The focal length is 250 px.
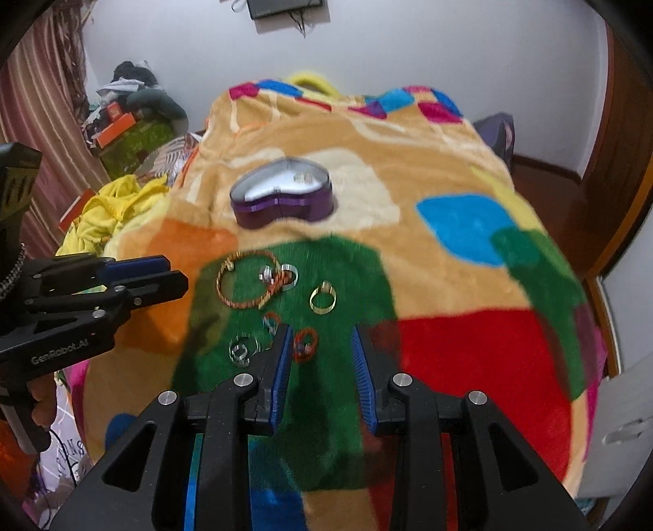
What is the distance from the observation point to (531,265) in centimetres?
15.9

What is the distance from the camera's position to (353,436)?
0.364 ft

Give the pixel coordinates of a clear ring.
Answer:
(242, 349)

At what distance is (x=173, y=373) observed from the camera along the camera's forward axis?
0.141m

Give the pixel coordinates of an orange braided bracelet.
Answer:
[223,296]

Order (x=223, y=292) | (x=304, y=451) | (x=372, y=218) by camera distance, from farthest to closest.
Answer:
1. (x=372, y=218)
2. (x=223, y=292)
3. (x=304, y=451)

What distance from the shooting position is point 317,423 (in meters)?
0.118

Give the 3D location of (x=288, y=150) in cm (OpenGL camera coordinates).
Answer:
(-4.2, 17.0, -32.7)

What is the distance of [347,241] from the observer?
0.190 meters

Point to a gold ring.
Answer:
(323, 299)

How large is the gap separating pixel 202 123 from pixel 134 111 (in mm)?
533

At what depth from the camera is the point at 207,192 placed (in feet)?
0.983

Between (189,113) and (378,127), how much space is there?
67.24 inches

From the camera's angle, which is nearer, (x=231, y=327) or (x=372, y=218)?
(x=231, y=327)

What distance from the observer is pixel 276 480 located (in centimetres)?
9.7

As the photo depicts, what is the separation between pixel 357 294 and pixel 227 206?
197 mm

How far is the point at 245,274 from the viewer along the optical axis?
20.1cm

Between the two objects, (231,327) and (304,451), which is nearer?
(304,451)

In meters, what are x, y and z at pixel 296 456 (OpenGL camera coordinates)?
(-0.011, -0.098, -0.106)

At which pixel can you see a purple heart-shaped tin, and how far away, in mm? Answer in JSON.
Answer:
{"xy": [282, 208], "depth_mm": 229}

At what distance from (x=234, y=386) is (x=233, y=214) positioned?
0.735 feet
